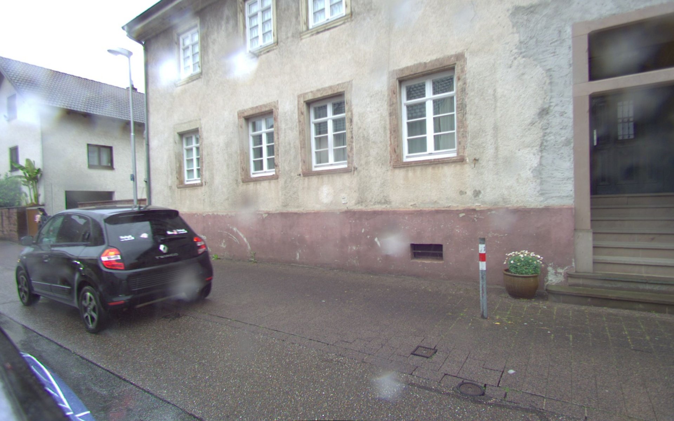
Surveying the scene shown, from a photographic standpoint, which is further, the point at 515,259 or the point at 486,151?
the point at 486,151

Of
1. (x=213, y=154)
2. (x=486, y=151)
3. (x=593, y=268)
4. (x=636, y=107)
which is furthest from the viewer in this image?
(x=213, y=154)

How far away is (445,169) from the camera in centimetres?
581

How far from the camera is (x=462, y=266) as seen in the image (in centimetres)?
562

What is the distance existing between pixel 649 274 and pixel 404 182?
11.6 feet

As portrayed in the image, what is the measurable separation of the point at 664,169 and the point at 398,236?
4.37 m

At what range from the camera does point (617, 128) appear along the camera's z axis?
607cm

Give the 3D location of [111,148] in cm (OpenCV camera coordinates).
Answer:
(-1274, -339, 2024)

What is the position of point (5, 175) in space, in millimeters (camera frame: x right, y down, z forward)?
(-18750, -1905, 20094)

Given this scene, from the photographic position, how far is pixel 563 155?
4.90 meters

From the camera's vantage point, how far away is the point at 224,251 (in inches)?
195

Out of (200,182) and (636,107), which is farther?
(200,182)

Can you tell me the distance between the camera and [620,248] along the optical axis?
16.2 ft

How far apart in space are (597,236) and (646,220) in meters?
1.23

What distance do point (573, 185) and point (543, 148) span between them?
628 millimetres

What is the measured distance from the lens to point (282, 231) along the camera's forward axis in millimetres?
7848

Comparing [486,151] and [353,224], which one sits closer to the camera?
[486,151]

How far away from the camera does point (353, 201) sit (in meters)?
6.84

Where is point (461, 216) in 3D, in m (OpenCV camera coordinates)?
(2.08, 0.11, 5.61)

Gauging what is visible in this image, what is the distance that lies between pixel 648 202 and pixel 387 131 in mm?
4217

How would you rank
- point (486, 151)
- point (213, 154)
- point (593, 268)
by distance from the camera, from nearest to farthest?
point (593, 268)
point (486, 151)
point (213, 154)

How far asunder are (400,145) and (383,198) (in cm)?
99

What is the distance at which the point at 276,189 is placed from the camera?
8001 millimetres
